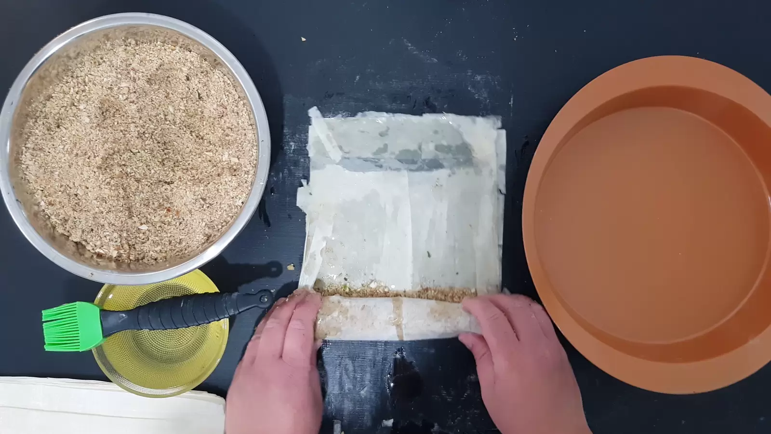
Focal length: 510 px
<question>Is the pastry brush less than 79 cm out from the lens?
[a] Yes
[b] No</question>
<answer>[a]</answer>
<question>How far would I have to move to get from the green silicone brush bristle located at column 72, row 327 to the pastry brush located at column 141, row 317 in a straight line?
[a] 5.5 cm
[b] 3.5 cm</question>
<answer>[a]</answer>
<question>Kindly provide the distance between the yellow glass bowl located at column 160, row 346 and the point at column 682, row 250.
[a] 503.7 cm
[b] 47.4 cm
[c] 104.2 cm
[d] 229.1 cm</question>
<answer>[b]</answer>
